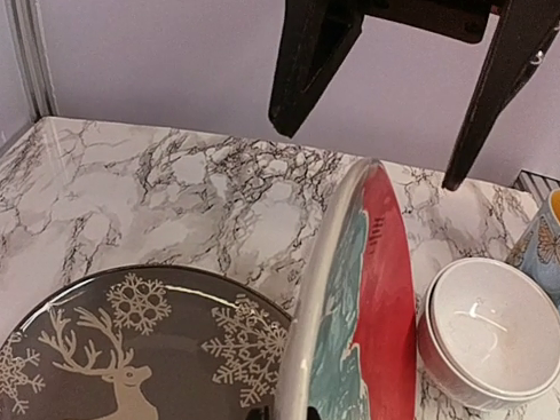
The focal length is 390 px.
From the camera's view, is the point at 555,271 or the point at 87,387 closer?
the point at 87,387

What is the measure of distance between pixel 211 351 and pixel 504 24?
0.755 feet

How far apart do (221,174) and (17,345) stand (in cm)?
27.5

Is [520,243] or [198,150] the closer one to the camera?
[520,243]

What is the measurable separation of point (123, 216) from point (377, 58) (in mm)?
329

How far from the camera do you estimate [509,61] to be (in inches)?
3.27

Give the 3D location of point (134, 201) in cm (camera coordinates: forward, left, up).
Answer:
(37.1, 14.6, 0.9)

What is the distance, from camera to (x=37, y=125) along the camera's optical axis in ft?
1.531

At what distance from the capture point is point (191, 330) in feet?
0.789

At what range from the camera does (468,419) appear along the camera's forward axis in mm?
235

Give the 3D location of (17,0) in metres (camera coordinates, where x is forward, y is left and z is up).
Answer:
(0.384, 0.349, 0.284)

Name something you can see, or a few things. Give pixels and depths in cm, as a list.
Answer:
- white bowl [496,334]: 26.3 cm

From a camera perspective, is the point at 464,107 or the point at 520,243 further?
the point at 464,107

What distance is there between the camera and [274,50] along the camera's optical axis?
0.438m

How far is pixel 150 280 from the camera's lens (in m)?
0.252

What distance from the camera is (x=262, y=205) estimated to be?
0.384 metres

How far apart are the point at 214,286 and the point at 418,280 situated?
0.608 ft

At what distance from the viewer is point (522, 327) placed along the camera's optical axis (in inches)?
10.01
